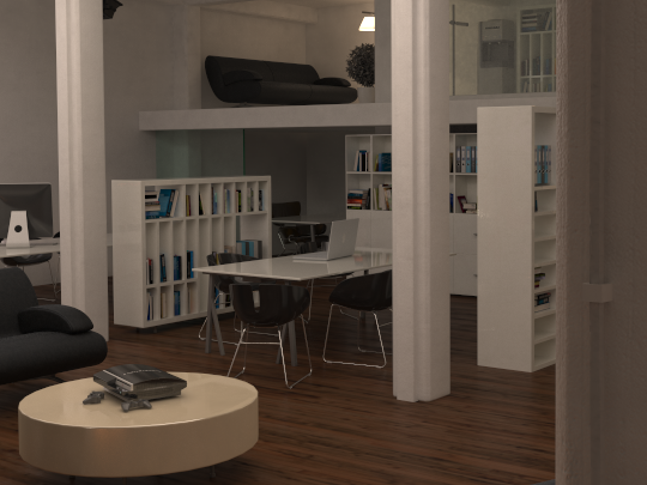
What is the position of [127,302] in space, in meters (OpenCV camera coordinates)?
(-2.40, 0.73, 13.26)

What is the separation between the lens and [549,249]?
36.8 feet

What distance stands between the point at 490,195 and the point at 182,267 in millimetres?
4528

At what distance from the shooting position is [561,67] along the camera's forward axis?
171 cm

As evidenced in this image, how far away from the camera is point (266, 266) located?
39.8ft

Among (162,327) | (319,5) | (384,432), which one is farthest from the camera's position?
(319,5)

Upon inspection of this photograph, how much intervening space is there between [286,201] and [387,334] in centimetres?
1039

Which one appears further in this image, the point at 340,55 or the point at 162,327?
the point at 340,55

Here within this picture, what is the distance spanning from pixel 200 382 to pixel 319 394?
2.24m

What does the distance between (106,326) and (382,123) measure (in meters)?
5.69

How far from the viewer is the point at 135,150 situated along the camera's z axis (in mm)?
19706

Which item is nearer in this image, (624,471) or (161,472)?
(624,471)

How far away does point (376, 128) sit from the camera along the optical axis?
688 inches

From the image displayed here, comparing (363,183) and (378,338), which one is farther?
(363,183)

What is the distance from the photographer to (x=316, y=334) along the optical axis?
13.1 m

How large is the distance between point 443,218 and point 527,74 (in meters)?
6.93

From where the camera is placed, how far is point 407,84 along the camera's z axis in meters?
9.37

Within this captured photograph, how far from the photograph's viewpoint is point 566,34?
5.53 ft

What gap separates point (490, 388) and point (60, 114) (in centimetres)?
592

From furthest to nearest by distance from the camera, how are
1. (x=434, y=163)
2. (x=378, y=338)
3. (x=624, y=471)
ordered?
(x=378, y=338) → (x=434, y=163) → (x=624, y=471)

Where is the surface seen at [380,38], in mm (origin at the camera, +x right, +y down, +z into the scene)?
(935, -3345, 17296)

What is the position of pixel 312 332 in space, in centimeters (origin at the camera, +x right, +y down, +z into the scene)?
(-14, 111, 1328)

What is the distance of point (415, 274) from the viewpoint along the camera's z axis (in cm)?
952
